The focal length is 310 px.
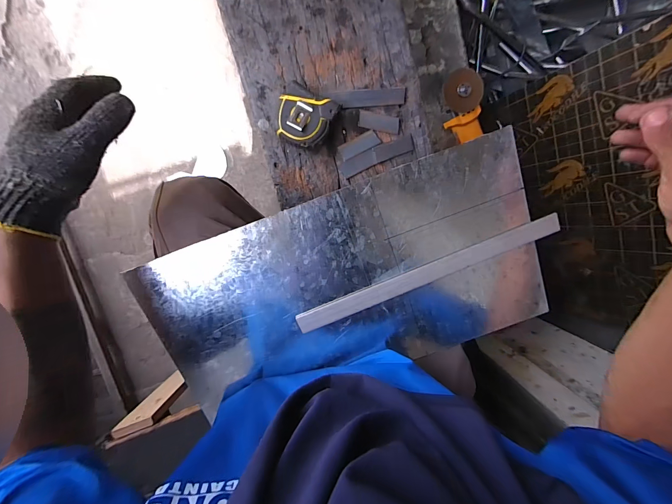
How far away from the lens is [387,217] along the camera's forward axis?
381 millimetres

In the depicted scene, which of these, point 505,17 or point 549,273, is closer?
point 549,273

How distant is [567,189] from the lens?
2.226ft

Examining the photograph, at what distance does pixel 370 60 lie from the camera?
0.442 m

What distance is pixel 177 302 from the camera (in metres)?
0.389

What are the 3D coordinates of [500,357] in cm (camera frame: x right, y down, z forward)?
(38.0, 24.3, 70.9)

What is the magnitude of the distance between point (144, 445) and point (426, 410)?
25.57 inches

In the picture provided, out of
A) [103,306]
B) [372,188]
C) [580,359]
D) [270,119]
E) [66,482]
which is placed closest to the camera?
[66,482]

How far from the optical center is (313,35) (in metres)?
0.432

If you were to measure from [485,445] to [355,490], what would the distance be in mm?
118

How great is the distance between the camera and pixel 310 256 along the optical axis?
1.270ft

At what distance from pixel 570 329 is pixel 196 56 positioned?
1.189m

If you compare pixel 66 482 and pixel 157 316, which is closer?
pixel 66 482

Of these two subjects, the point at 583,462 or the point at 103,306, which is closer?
the point at 583,462

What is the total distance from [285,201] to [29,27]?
36.10 inches

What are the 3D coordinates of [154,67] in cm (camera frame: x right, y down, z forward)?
(-47.2, -48.2, 80.2)

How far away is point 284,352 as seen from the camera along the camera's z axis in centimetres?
42.3

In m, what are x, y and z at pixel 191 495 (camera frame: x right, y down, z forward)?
(-0.107, 0.182, 0.229)

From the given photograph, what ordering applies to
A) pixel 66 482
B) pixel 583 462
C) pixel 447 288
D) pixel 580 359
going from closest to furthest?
1. pixel 66 482
2. pixel 583 462
3. pixel 447 288
4. pixel 580 359

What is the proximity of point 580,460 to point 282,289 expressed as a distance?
1.088 ft

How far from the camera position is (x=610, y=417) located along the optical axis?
1.088 ft

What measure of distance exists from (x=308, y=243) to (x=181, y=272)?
0.161 m

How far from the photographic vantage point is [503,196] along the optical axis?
15.05 inches
